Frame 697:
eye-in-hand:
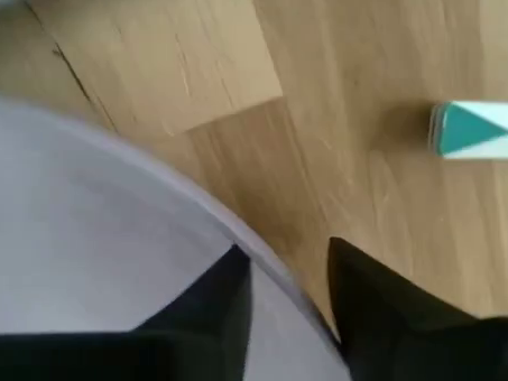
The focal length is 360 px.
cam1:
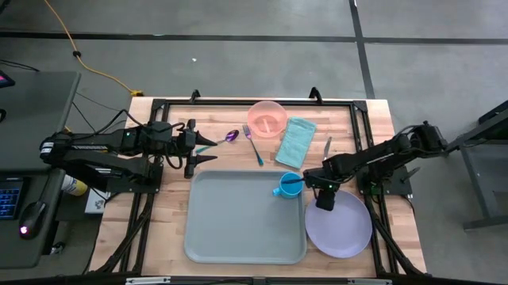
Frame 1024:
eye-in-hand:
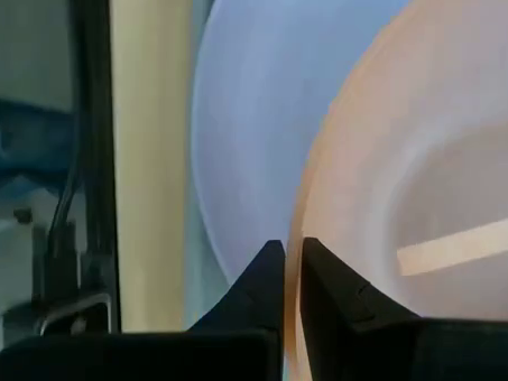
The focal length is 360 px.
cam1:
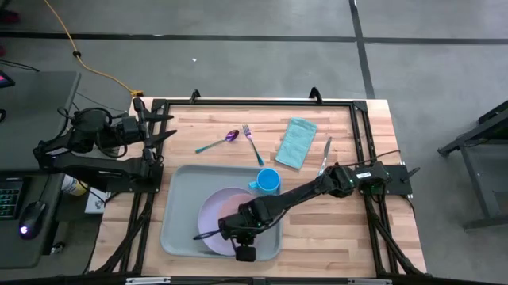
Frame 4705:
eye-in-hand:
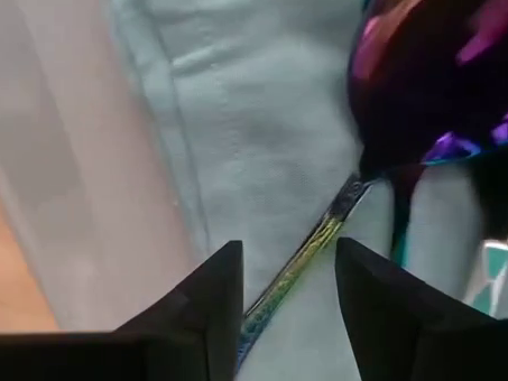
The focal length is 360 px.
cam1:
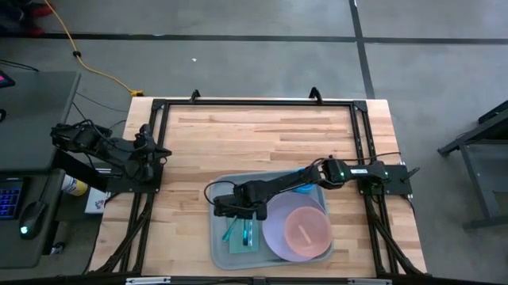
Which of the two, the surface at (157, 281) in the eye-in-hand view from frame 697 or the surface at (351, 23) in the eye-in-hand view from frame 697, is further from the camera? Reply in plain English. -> I think the surface at (157, 281) in the eye-in-hand view from frame 697.
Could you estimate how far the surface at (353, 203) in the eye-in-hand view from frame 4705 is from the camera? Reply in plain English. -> Estimated at 4.2 inches.
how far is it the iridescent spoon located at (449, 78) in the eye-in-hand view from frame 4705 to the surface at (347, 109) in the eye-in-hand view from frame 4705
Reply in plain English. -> Estimated: 1.0 inches.
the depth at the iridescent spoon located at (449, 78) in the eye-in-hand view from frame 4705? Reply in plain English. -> I'd estimate 3.2 inches.
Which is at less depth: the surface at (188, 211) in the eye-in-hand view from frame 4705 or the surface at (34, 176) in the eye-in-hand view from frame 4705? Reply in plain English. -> The surface at (188, 211) in the eye-in-hand view from frame 4705, I think.
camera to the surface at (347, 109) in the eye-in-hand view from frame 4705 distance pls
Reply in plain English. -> 3.9 inches.
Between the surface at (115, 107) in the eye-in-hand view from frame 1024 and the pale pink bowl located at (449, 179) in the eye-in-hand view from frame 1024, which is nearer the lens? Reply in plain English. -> The pale pink bowl located at (449, 179) in the eye-in-hand view from frame 1024 is closest.
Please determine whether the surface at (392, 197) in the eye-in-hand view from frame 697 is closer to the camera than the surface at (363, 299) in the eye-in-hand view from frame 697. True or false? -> False
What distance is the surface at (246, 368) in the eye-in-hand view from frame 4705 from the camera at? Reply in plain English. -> That's 6.1 inches.
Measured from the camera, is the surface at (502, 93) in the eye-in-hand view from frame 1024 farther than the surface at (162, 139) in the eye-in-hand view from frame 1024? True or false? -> False
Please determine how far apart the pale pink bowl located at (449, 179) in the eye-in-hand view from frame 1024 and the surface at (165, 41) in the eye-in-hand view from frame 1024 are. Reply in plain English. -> About 5.5 inches, straight-line.
